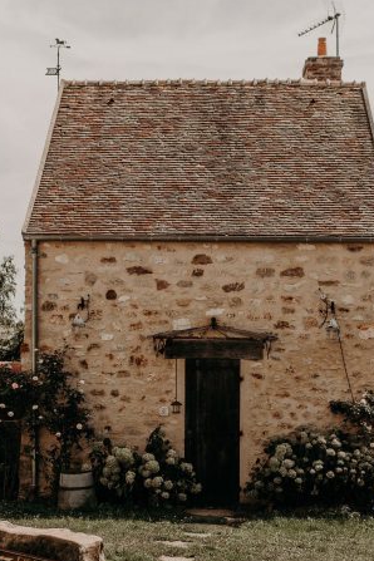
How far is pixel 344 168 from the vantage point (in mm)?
12927

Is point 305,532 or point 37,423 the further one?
point 37,423

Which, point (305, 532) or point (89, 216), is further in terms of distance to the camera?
point (89, 216)

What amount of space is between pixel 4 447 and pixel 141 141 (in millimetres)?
5646

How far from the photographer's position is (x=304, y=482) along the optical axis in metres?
11.0

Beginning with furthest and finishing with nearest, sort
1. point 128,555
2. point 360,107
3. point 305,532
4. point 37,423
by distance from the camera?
point 360,107, point 37,423, point 305,532, point 128,555

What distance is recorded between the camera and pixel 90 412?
11.9 m

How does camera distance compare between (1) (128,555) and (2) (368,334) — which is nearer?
(1) (128,555)

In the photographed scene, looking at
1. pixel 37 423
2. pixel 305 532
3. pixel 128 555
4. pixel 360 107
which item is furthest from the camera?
pixel 360 107

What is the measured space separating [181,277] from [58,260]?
1.95 metres

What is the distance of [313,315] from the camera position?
11.8m

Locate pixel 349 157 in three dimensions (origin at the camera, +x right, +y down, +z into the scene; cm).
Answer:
(279, -211, 1310)

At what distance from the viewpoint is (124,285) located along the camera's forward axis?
12008 millimetres

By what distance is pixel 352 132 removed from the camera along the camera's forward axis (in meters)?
13.5

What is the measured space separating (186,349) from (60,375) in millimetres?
1946

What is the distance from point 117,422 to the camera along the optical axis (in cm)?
1186

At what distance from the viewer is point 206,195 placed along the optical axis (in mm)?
12579

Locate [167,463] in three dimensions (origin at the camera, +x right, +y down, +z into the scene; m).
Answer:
(-0.28, 2.69, 11.35)

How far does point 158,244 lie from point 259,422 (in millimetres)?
3143

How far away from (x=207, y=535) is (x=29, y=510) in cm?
286

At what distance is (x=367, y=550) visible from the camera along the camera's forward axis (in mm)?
8394

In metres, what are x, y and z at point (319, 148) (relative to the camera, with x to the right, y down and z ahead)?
(2.30, -2.29, 13.26)

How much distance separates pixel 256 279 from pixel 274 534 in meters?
4.04
